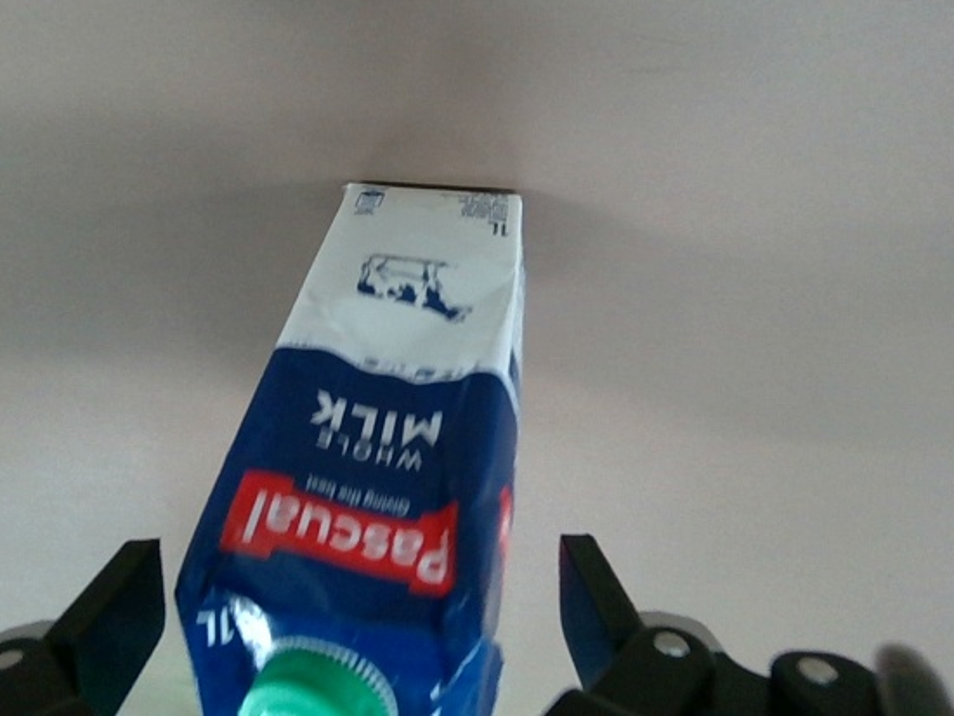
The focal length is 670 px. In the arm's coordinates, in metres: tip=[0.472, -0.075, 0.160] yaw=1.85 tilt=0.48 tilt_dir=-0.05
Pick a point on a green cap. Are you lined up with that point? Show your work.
Green cap: pixel (300, 682)
Going straight down, the gripper lands at: (362, 546)
Error right in the image ≈ -0.008 m
Error up in the image ≈ -0.007 m
Image right, in the arm's axes = (cos(yaw), sin(yaw)) = (cos(1.85), sin(1.85)) = (-0.276, 0.961)
Image up, in the arm's axes = (-sin(yaw), cos(yaw)) = (-0.961, -0.276)
Move = error right × image right + error up × image up = -0.008 × (-0.276, 0.961) + (-0.007) × (-0.961, -0.276) = (0.009, -0.006) m
Target = tip + move = (0.472, -0.075) + (0.009, -0.006) = (0.481, -0.081) m
Length of the move = √(0.009² + (-0.006)²) = 0.011 m
Lined up (within 0.02 m)? 0.011 < 0.02, so yes
